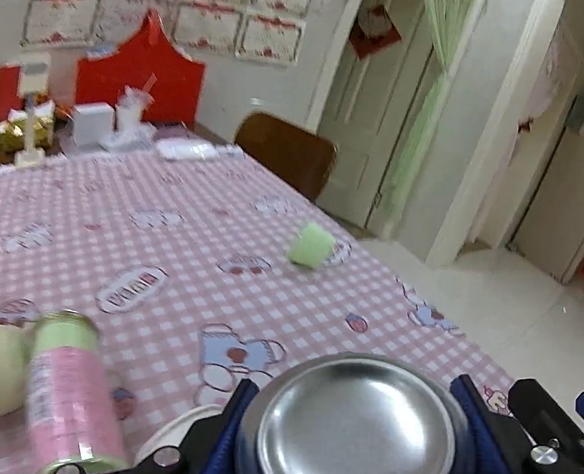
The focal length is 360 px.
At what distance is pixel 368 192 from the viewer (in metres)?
2.43

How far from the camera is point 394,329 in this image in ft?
1.37

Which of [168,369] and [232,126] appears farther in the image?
[232,126]

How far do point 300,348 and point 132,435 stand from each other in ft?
0.62

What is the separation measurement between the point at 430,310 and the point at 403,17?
7.161 ft

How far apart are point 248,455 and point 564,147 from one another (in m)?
3.61

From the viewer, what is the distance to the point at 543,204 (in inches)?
110.82

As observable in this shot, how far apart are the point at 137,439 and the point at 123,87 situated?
999 mm

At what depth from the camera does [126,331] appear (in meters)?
0.32

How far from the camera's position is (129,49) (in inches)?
34.81

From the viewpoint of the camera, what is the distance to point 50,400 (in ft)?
0.56

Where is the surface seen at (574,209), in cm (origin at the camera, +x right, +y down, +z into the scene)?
(250.1, -35.1, 255.4)

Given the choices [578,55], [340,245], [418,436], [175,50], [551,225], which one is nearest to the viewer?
[418,436]

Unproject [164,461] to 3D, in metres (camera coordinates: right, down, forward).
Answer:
(-0.033, 0.051, 0.071)

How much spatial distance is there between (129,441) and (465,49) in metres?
2.40

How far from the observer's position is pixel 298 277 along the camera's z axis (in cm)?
47.5

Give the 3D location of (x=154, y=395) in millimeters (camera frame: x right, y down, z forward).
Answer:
(-119, 125, 267)

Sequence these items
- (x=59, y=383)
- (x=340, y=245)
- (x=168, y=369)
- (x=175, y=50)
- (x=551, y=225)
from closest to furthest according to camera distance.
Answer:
(x=59, y=383)
(x=168, y=369)
(x=340, y=245)
(x=175, y=50)
(x=551, y=225)

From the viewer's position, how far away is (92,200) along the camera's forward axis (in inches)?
21.28

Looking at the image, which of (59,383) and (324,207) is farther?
(324,207)

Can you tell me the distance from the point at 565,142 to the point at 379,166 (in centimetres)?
193.1

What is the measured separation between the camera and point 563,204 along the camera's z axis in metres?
2.64
